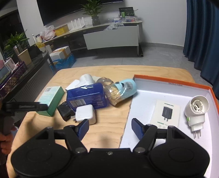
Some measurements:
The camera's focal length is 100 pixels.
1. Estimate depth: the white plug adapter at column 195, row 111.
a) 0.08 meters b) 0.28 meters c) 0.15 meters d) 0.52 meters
c
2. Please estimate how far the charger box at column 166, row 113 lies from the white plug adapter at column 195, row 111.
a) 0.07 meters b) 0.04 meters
a
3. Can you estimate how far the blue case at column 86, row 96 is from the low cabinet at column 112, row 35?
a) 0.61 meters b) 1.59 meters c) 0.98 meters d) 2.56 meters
c
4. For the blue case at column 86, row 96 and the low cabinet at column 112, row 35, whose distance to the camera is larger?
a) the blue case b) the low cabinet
b
